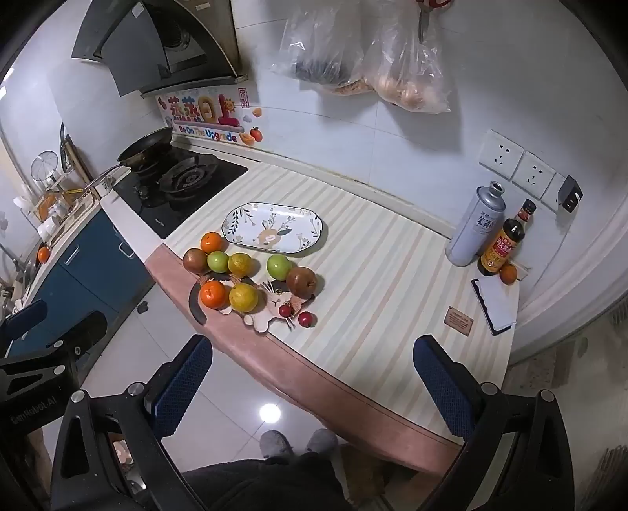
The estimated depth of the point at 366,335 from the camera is 19.0 inches.
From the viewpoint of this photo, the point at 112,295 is 45.7 inches away.
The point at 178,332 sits 50.8 inches from the camera.
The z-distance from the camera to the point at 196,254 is 21.6 inches.
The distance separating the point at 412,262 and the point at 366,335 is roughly 9.0 inches.
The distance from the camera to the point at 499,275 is 20.7 inches.
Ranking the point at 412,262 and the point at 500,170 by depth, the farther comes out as the point at 412,262.
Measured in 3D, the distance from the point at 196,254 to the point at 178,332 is 39.8 inches.
